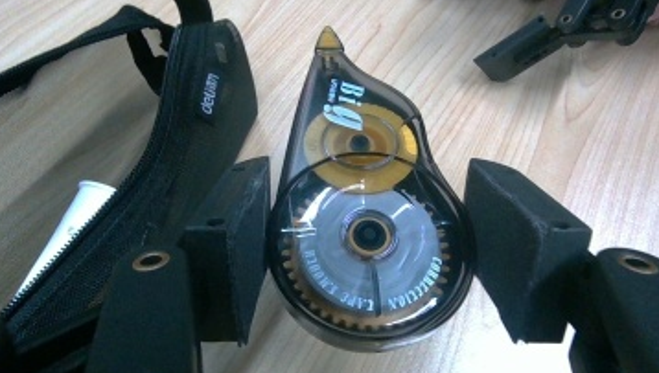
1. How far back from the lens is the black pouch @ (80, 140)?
Around 8.7 inches.
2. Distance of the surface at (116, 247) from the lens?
Around 4.4 inches.
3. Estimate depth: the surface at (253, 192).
Around 3.4 inches.
